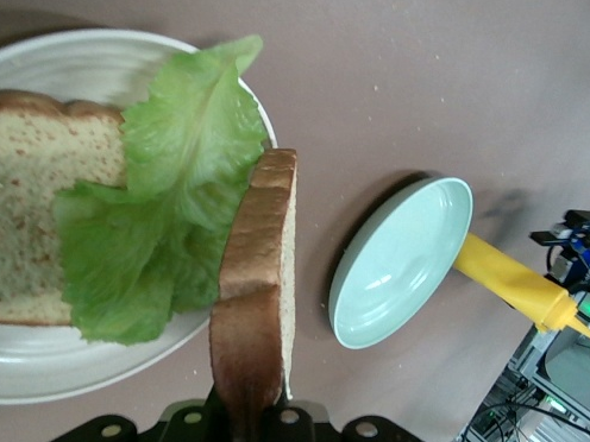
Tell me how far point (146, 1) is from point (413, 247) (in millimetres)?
386

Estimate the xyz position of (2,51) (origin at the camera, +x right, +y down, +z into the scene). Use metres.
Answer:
(-0.106, -0.061, 0.160)

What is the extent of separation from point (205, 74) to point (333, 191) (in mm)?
178

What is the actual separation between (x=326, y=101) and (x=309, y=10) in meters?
0.065

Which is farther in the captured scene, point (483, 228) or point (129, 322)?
point (483, 228)

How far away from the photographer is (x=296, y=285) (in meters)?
0.408

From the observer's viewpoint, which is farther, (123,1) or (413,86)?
(413,86)

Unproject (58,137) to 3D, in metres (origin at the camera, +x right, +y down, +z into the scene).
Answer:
(-0.098, -0.035, 0.187)

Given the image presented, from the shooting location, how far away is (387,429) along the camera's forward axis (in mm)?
112

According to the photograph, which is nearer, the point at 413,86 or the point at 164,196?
the point at 164,196

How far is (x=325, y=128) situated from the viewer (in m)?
0.327

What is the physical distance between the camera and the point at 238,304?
128 mm

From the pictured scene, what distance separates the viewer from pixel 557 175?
0.756 m

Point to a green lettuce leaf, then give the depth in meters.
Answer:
(176, 214), 0.232 meters

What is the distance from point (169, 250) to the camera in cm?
24.2

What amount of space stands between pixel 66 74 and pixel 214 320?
0.131m

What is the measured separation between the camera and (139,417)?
355mm

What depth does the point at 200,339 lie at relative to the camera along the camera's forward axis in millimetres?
356
